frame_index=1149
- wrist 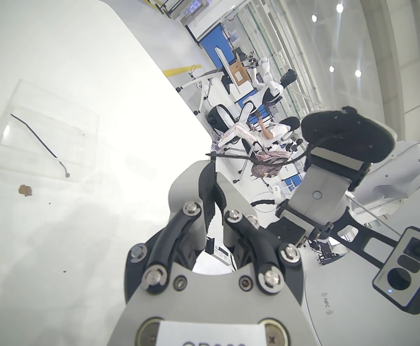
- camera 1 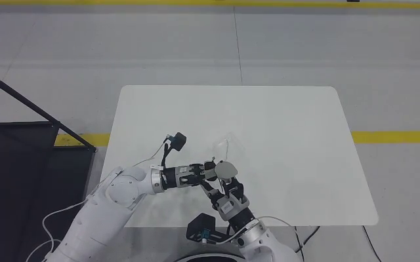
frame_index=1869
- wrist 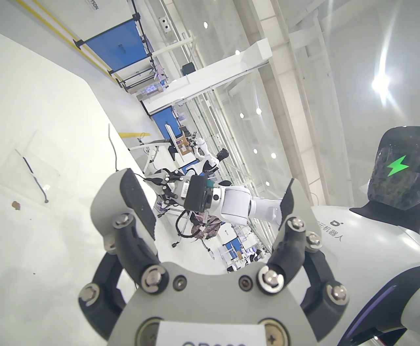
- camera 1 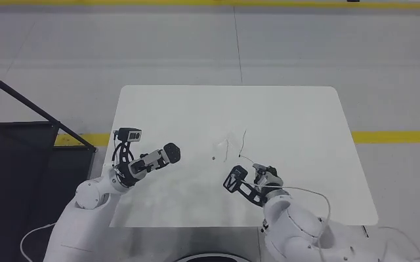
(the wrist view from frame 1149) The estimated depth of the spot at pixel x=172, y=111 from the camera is 51.6 centimetres.
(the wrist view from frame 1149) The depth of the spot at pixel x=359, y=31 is 286.4 centimetres.
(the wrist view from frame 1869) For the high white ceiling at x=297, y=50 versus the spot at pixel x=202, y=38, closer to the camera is the high white ceiling at x=297, y=50.
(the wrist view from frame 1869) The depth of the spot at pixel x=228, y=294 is 5.8 centimetres.
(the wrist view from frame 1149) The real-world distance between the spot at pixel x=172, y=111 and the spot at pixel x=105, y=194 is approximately 37.4 centimetres.
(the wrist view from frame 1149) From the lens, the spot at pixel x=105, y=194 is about 22.6 centimetres away.
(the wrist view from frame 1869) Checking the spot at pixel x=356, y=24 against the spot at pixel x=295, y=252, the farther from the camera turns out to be the spot at pixel x=356, y=24.
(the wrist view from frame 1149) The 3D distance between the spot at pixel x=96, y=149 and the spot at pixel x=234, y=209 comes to 26.1 centimetres.
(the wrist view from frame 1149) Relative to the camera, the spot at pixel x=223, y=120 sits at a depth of 253.9 centimetres.
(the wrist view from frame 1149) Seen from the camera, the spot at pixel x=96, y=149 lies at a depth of 24.5 centimetres.
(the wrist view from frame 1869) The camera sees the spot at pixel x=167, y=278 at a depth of 6.0 centimetres.
